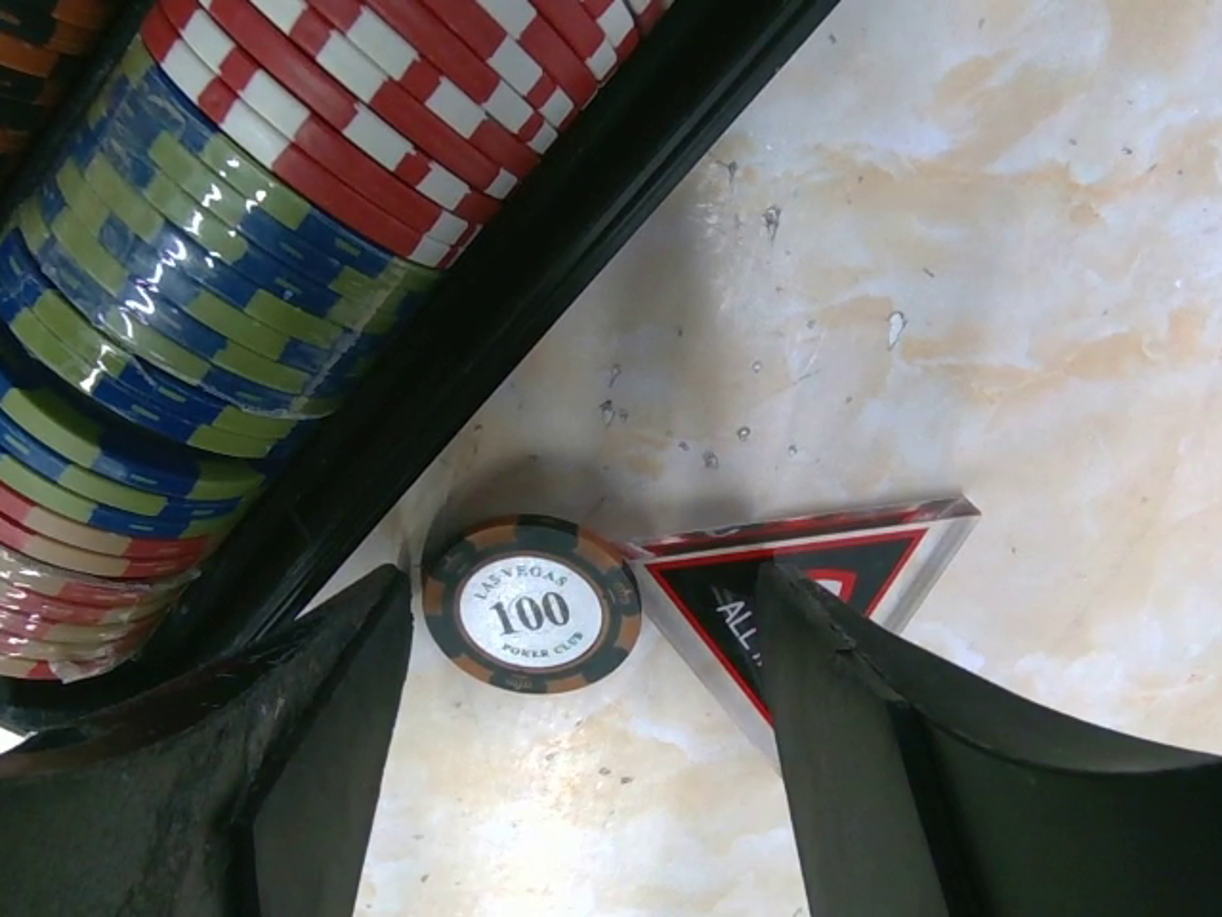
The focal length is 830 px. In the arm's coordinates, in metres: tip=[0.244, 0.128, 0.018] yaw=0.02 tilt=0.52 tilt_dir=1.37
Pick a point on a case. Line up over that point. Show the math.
Case: at (543, 251)
Where the gripper would land: (586, 578)
Offset right in the image ≈ -0.008 m
Offset up in the image ≈ 0.061 m
Image right, in the arm's axes = (cos(yaw), sin(yaw)) = (cos(0.02), sin(0.02)) = (1.000, 0.020)
Image up, in the arm's axes = (-sin(yaw), cos(yaw)) = (-0.020, 1.000)
Move = offset right × image right + offset up × image up = -0.008 × (1.000, 0.020) + 0.061 × (-0.020, 1.000) = (-0.009, 0.061) m
Goal = tip + move = (0.244, 0.128) + (-0.009, 0.061) = (0.235, 0.189) m
Distance to move = √((-0.009)² + 0.061²) = 0.062 m
Lined up to begin with (within 0.02 m)? 0.062 ≥ 0.02, so no
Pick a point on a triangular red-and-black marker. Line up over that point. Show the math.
Triangular red-and-black marker: at (716, 602)
Where the gripper would land: (586, 578)
Offset right in the image ≈ 0.026 m
Offset up in the image ≈ -0.009 m
Image right, in the arm's axes = (cos(yaw), sin(yaw)) = (cos(0.02), sin(0.02)) = (1.000, 0.020)
Image up, in the arm's axes = (-sin(yaw), cos(yaw)) = (-0.020, 1.000)
Move = offset right × image right + offset up × image up = 0.026 × (1.000, 0.020) + (-0.009) × (-0.020, 1.000) = (0.026, -0.008) m
Goal = tip + move = (0.244, 0.128) + (0.026, -0.008) = (0.270, 0.120) m
Distance to move = √(0.026² + (-0.008)²) = 0.027 m
Lined up to begin with (within 0.02 m)? 0.027 ≥ 0.02, so no
